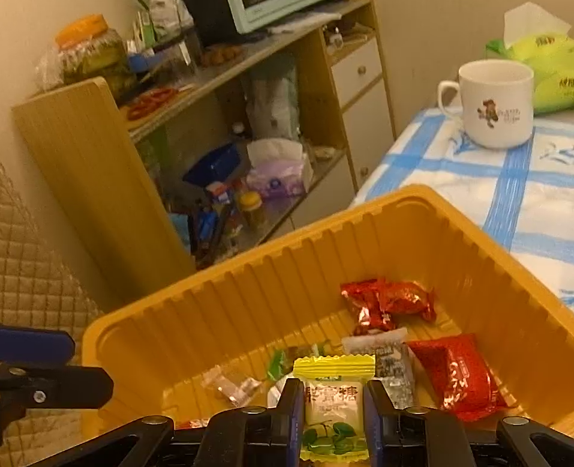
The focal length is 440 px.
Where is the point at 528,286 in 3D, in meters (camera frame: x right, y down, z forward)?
(0.133, 0.027, 0.222)

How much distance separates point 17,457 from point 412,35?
1.437 meters

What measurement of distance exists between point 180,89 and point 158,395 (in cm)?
59.9

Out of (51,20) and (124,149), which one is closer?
(124,149)

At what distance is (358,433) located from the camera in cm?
12.3

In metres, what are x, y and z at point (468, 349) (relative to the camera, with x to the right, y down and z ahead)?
(0.106, 0.067, 0.242)

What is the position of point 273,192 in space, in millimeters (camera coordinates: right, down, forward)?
(-33, -96, 1047)

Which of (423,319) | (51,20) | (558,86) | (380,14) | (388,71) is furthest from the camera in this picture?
(388,71)

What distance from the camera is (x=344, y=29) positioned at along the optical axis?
1193 mm

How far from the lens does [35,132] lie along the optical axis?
2.639 ft

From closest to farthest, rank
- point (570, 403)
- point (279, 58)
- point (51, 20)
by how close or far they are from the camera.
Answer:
point (570, 403)
point (51, 20)
point (279, 58)

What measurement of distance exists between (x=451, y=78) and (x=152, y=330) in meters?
1.204

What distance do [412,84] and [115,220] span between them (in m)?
0.965

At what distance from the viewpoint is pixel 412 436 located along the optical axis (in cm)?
8.6

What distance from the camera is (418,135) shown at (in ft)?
1.698

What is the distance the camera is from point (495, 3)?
3.258 ft

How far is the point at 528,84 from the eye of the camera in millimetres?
402

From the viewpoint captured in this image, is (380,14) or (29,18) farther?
(380,14)

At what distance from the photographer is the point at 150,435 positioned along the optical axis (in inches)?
3.13

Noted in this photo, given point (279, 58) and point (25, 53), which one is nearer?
point (25, 53)

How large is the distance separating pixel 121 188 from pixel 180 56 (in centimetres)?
28.9

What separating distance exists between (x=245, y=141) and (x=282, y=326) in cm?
94.8

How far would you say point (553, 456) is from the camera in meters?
0.065
